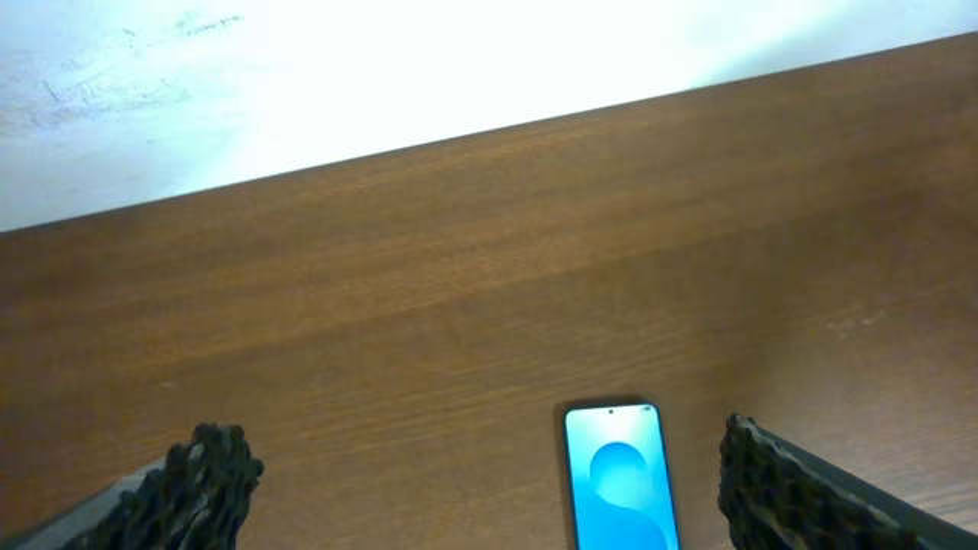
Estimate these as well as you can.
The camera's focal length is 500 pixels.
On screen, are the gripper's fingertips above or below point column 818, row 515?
above
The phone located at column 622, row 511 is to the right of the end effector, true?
yes
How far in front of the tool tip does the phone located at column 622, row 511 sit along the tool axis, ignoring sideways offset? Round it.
about 18 cm
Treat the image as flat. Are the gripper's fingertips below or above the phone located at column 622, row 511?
above
